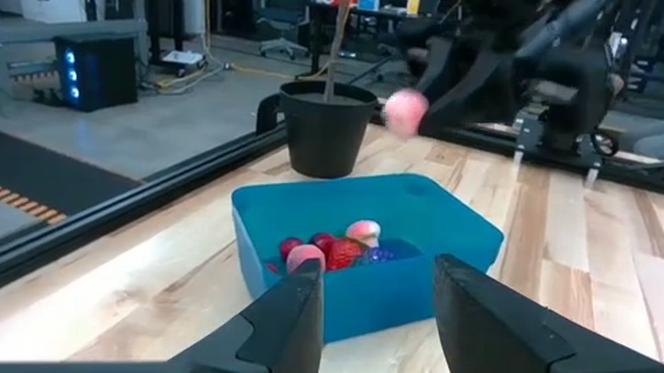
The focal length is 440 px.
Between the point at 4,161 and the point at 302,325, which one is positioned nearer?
the point at 302,325

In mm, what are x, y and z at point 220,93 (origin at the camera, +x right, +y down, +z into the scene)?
(-1021, -850, 4079)

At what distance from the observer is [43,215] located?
6.434 feet

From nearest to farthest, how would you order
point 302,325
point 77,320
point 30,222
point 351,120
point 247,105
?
point 302,325 → point 77,320 → point 351,120 → point 30,222 → point 247,105

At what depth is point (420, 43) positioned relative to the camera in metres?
0.395

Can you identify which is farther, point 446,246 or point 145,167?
point 145,167

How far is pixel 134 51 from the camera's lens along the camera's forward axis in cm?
340.3

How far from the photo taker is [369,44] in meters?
5.048

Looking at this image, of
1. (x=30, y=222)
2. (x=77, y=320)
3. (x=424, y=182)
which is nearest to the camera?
(x=77, y=320)

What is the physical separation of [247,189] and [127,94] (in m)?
3.570

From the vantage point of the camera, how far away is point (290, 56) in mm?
5558

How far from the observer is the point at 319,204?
388 mm

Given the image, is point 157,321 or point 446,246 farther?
point 446,246

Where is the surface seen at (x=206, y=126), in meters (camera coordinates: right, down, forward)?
(-0.916, -0.439, 3.257)

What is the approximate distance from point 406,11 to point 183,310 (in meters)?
4.499

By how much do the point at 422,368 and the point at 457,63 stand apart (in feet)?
0.768

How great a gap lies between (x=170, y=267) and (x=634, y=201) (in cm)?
61.3

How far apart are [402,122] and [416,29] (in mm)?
123

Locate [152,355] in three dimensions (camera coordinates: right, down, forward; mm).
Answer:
(-115, 108, 279)

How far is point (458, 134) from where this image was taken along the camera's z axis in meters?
0.753

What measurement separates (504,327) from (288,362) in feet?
0.111

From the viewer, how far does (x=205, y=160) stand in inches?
20.64

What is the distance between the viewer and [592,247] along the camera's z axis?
47.6cm
